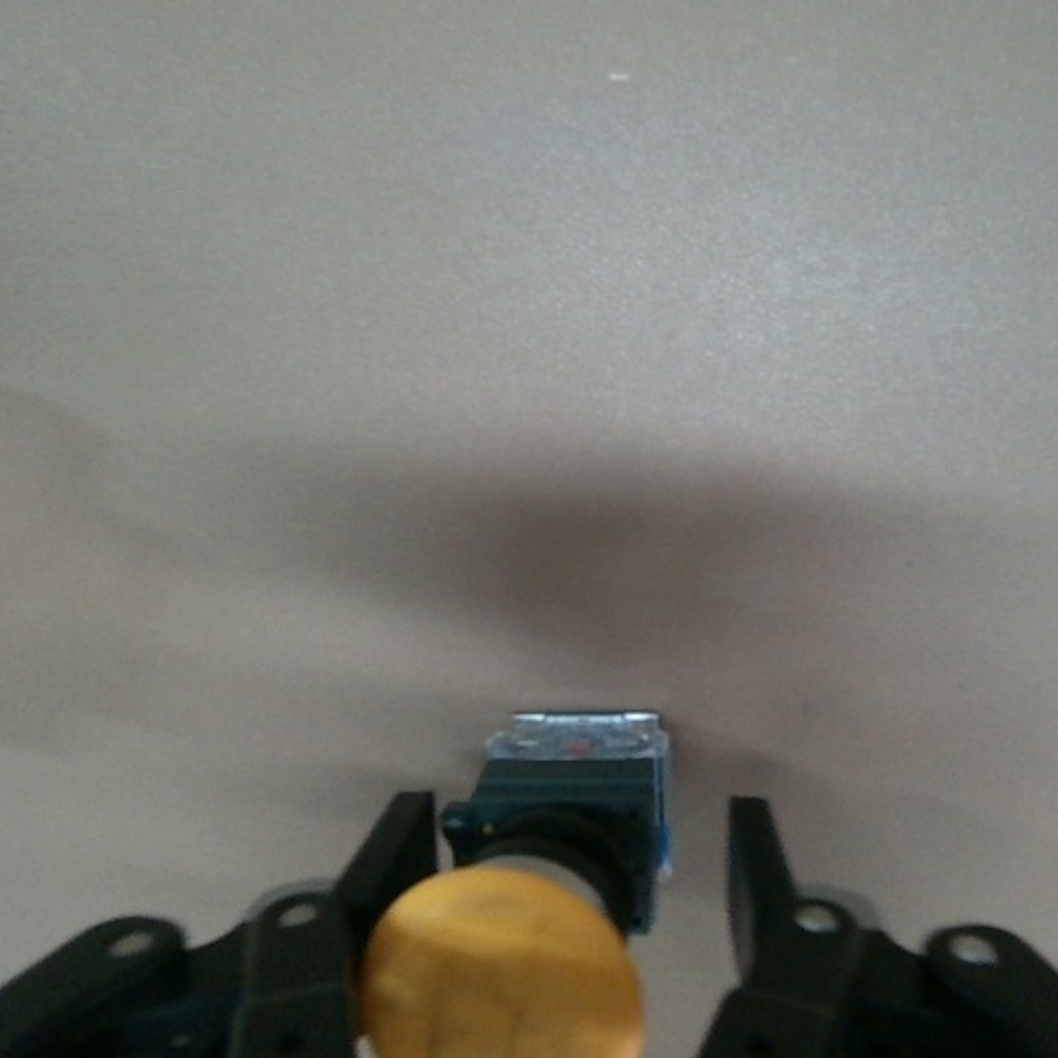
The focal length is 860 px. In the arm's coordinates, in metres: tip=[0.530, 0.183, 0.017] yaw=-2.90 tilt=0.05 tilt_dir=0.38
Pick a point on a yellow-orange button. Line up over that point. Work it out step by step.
Yellow-orange button: at (512, 979)
Spot straight below the gripper: (586, 842)
Error right in the image ≈ -0.003 m
Error up in the image ≈ 0.010 m (measured in the arm's xy plane; from this camera angle, the point appears below the landing spot)
Image right, in the arm's axes = (cos(yaw), sin(yaw)) = (cos(-2.90), sin(-2.90)) = (-0.971, -0.239)
Image up, in the arm's axes = (-sin(yaw), cos(yaw)) = (0.239, -0.971)
Move = error right · image right + error up · image up = -0.003 · (-0.971, -0.239) + 0.010 · (0.239, -0.971) = (0.005, -0.009) m
Goal = tip + move = (0.530, 0.183) + (0.005, -0.009) = (0.535, 0.174) m
Distance to move = √(0.005² + (-0.009)²) = 0.010 m
Lined up to begin with (within 0.02 m)? 0.010 < 0.02, so yes
